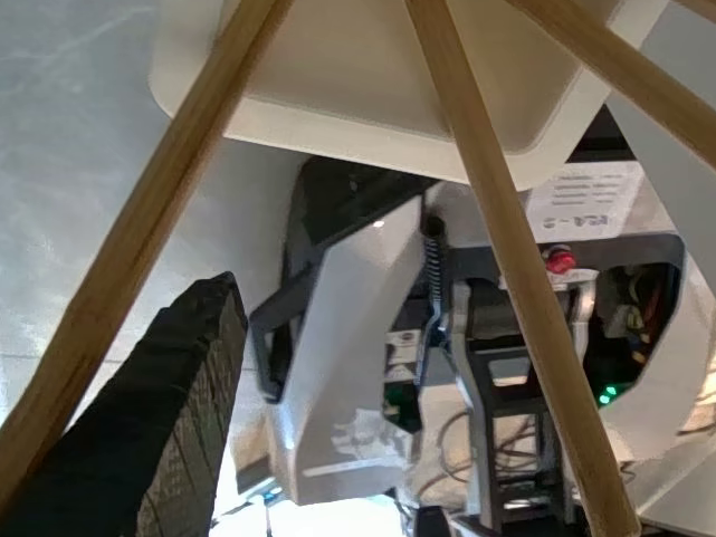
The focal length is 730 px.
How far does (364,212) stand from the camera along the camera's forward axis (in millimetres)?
650

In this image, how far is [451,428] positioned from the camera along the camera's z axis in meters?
0.979

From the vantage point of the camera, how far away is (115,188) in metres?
0.851

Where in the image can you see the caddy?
(345, 80)

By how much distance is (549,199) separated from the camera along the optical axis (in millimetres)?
617

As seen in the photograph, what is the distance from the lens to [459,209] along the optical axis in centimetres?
63.0

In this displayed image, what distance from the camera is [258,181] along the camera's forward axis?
2.874 feet

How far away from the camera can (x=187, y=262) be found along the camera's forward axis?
3.192 feet
